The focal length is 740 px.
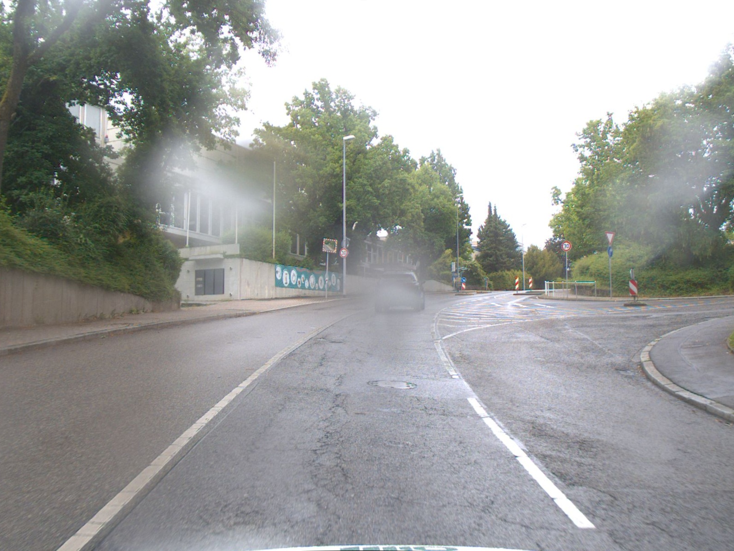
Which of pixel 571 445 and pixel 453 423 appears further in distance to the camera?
pixel 453 423

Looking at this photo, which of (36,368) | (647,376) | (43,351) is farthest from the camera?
(43,351)

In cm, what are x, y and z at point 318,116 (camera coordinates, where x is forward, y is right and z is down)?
(6157, -402, -1259)

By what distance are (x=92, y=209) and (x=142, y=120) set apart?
339 cm

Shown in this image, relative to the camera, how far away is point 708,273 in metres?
40.7

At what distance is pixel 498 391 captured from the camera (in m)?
10.4

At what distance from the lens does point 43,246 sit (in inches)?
758

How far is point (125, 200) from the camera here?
2505 centimetres

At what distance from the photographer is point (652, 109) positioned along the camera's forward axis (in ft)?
150

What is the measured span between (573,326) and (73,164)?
1713cm

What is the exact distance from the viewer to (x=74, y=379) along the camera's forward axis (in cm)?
1030

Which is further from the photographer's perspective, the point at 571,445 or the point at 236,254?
the point at 236,254

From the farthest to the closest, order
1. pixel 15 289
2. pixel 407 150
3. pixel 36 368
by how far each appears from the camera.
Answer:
pixel 407 150 → pixel 15 289 → pixel 36 368

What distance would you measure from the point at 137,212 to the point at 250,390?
1673 cm

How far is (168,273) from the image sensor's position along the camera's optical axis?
30.3 m

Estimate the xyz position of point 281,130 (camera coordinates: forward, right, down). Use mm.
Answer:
(61644, -7155, -11524)

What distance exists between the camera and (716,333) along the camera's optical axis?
15.7m

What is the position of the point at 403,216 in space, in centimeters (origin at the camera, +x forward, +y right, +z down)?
(5860, 283, -444)

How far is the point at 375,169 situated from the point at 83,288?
3427cm

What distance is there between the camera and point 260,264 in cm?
4722

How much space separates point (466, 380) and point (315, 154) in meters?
47.1

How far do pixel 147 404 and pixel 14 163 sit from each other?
16.2 meters

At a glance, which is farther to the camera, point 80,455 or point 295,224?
point 295,224
